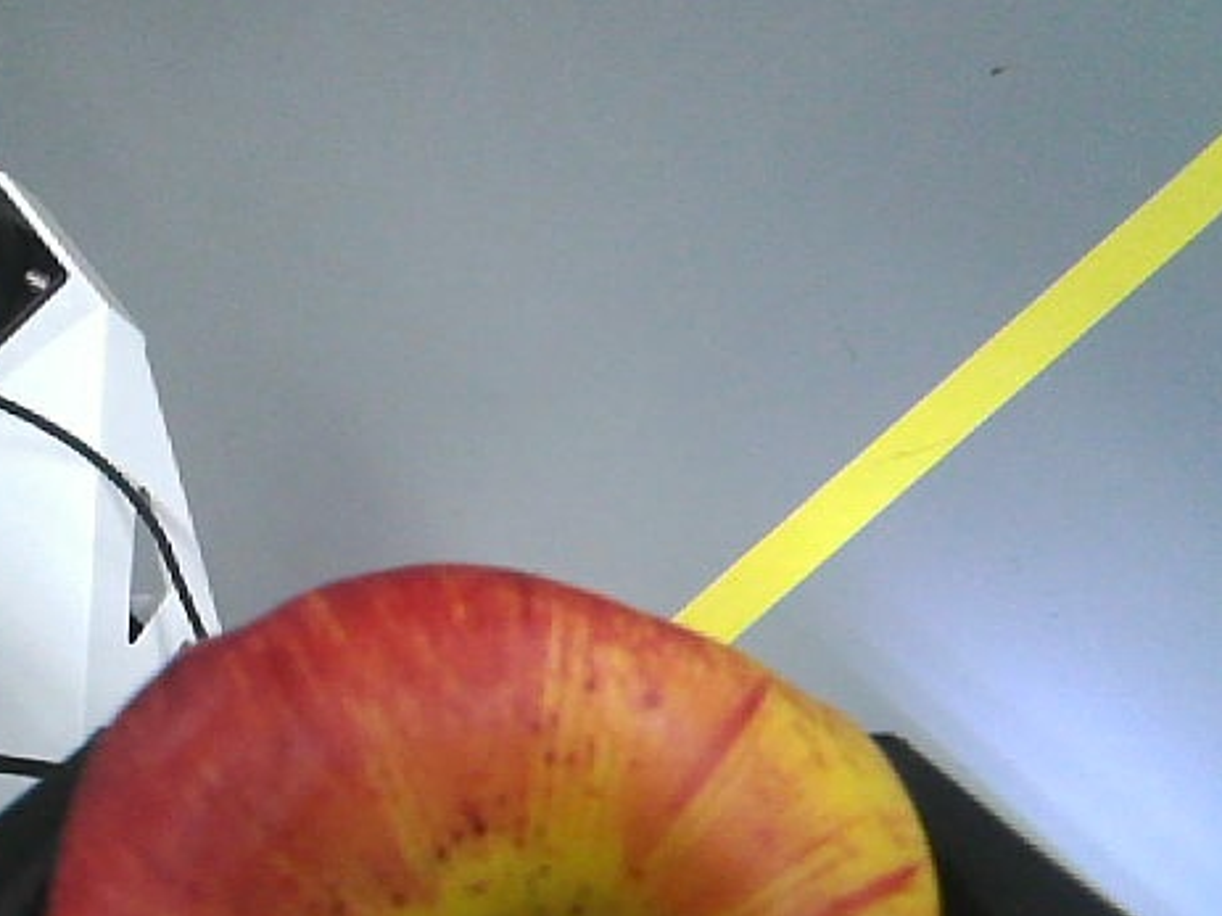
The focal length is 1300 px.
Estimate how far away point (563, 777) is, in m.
0.087
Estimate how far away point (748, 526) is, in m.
1.204
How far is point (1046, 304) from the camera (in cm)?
119.0
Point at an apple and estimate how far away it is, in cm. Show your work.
Location: (497, 859)
Edges: (56, 871), (932, 871)
Size in the image = 932 − 56 = 876 px
True size ≈ 5.9 cm
Distance from the camera = focal length × true size ÷ size in the image = 1300 × 5.9 ÷ 876 = 8.8 cm
